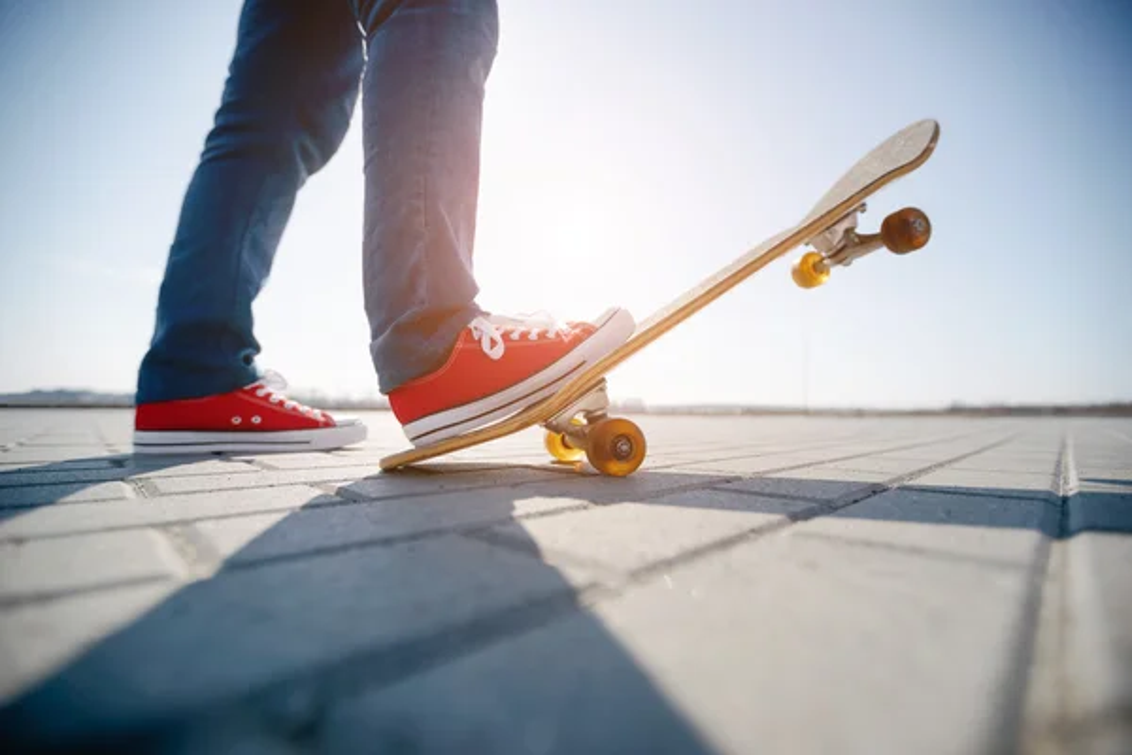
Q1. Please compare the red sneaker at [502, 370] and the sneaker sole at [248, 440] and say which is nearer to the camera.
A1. the red sneaker

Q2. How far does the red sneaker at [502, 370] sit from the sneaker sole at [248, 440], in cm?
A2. about 46.3 centimetres

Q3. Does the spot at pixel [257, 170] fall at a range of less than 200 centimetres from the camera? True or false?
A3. true

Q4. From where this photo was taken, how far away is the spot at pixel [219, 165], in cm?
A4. about 85.7 centimetres

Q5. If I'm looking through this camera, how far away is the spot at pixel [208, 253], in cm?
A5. about 84.2 centimetres

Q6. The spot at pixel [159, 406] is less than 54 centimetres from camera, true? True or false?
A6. false

